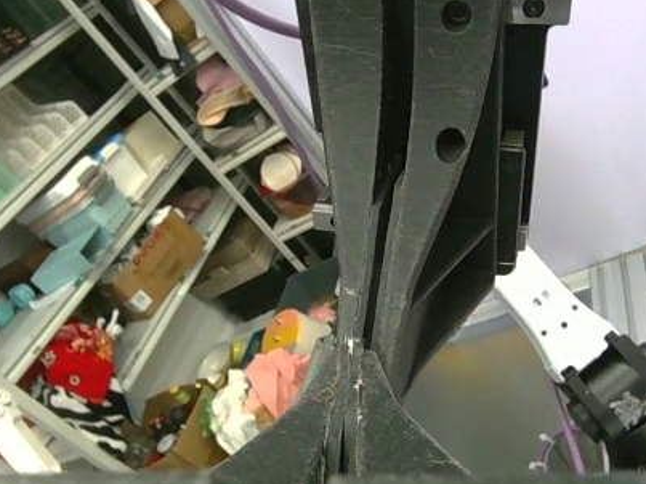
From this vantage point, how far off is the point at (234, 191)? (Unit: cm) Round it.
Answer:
281 cm.
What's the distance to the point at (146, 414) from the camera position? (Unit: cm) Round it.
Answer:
233 cm.
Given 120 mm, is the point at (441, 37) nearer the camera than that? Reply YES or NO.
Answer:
NO.
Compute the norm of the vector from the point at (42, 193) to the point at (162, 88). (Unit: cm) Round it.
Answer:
60 cm.
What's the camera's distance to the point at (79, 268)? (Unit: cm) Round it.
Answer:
217 cm.
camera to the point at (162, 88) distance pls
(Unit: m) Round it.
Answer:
2.51 m.
